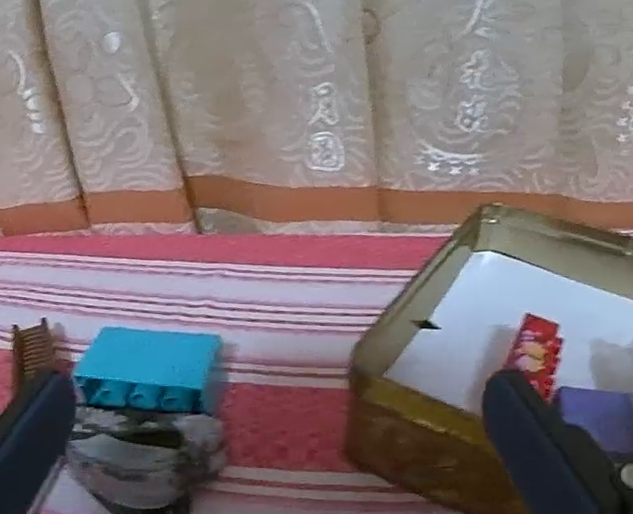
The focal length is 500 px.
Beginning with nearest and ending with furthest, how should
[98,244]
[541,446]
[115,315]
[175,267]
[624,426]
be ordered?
1. [541,446]
2. [624,426]
3. [115,315]
4. [175,267]
5. [98,244]

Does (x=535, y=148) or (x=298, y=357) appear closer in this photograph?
(x=298, y=357)

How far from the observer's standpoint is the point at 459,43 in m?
0.33

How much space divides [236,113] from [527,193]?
0.25m

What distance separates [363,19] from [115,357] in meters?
0.29

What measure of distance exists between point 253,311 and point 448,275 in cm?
12.2

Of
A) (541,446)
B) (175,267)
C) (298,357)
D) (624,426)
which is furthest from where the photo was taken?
(175,267)

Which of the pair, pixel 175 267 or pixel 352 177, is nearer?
pixel 175 267

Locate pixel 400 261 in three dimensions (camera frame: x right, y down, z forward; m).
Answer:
(0.062, 0.003, 0.361)

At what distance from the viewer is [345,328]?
293mm

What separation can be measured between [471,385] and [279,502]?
0.362 ft

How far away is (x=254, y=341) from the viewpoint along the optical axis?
0.918 feet

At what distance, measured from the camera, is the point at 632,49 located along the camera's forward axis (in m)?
0.32

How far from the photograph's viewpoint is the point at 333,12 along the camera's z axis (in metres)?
0.31

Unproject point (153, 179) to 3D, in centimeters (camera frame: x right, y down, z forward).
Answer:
(-12.7, -6.1, 37.0)

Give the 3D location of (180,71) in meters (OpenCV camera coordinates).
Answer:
(-0.107, -0.147, 0.362)

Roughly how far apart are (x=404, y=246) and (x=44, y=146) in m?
0.30

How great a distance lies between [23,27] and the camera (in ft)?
0.96

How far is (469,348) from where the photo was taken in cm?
25.7

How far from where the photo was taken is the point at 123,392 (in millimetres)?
208

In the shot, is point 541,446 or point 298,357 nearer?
point 541,446

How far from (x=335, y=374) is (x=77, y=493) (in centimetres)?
14.2

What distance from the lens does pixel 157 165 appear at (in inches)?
14.34
